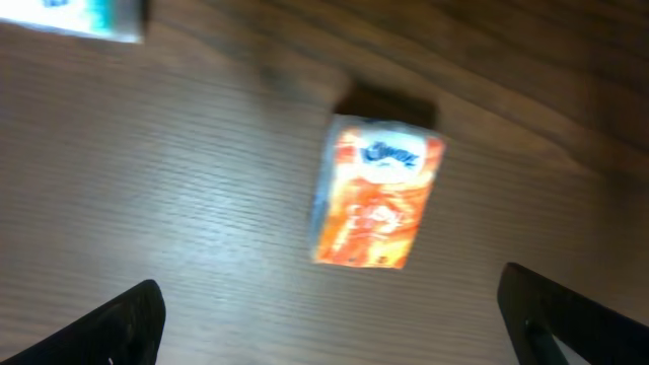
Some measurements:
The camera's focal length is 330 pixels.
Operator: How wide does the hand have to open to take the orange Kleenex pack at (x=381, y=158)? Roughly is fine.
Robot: 5 centimetres
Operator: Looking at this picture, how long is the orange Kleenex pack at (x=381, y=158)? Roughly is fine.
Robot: 8 centimetres
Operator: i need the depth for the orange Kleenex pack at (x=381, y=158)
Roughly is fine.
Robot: 15 centimetres
